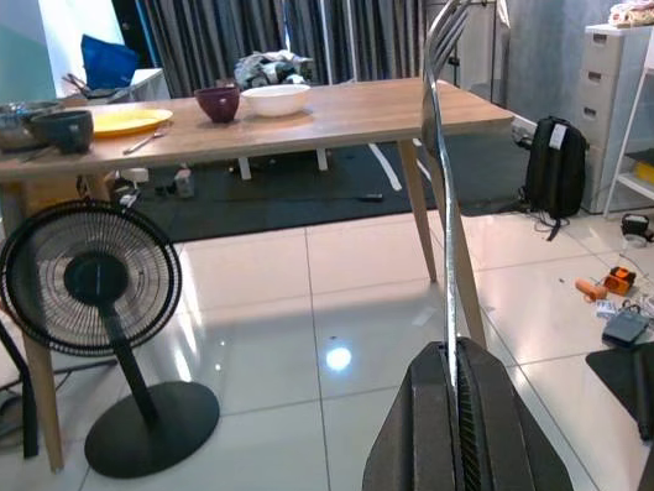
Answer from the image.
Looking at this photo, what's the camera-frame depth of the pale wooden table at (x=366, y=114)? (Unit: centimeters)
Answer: About 99 cm.
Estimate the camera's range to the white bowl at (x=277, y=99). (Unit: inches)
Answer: 39 in from the camera.
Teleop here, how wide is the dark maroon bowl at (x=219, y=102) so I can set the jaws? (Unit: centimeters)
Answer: Approximately 7 cm.
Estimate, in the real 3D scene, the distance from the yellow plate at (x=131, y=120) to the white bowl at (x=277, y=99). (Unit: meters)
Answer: ~0.30 m
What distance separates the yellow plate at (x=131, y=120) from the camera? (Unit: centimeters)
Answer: Roughly 102 cm.
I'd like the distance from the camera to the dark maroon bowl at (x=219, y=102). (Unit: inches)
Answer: 39 in, roughly.
